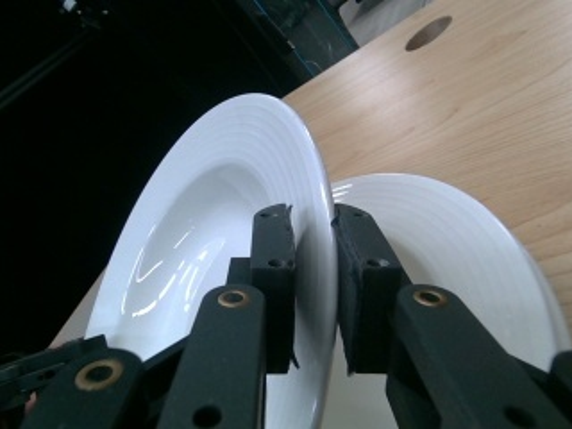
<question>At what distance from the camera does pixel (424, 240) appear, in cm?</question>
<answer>about 14.3 centimeters</answer>
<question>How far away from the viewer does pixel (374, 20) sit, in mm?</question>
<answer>about 2919 millimeters</answer>
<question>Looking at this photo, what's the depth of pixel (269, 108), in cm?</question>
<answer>about 15.3 centimeters</answer>
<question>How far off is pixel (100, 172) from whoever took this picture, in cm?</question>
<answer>about 135.0 centimeters</answer>
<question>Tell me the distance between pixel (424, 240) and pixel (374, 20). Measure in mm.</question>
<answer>about 3199 millimeters</answer>
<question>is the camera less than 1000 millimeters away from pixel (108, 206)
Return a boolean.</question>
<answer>false</answer>
